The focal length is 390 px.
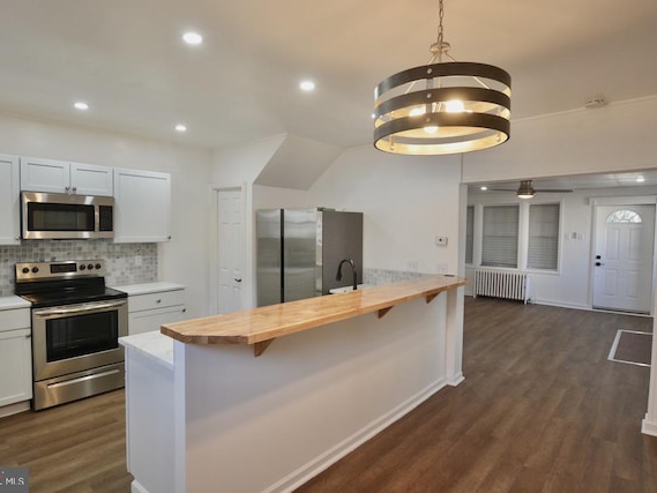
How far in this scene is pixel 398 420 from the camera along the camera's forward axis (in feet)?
10.5

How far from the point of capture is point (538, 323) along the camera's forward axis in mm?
6645

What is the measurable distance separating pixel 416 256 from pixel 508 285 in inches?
207

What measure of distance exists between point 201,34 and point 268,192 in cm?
277

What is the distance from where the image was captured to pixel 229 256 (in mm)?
5003

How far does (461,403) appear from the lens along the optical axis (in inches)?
140

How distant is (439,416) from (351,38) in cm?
292

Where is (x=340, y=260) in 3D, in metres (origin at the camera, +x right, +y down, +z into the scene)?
(0.13, 0.16, 4.45)

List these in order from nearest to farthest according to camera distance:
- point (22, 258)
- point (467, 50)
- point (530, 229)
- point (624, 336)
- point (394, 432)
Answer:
point (467, 50), point (394, 432), point (22, 258), point (624, 336), point (530, 229)

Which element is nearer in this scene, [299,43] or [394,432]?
[299,43]

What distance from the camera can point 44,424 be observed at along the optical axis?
3.01 metres

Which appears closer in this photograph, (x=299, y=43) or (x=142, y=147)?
(x=299, y=43)

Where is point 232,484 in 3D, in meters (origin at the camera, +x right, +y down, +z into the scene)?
(-0.50, 1.23, 2.00)

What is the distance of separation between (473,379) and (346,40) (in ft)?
11.5

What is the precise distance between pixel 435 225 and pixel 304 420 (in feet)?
8.18

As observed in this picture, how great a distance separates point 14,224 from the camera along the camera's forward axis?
10.8 ft

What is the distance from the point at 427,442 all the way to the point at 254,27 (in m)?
2.94

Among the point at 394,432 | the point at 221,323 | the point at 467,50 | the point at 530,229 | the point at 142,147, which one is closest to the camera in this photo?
the point at 221,323

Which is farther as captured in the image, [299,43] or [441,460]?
[441,460]

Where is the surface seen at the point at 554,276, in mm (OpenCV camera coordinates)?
(4646, 618, 8139)

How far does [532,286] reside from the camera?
8.41 m

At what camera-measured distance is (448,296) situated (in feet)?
13.1

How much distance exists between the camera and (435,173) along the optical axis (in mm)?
4081
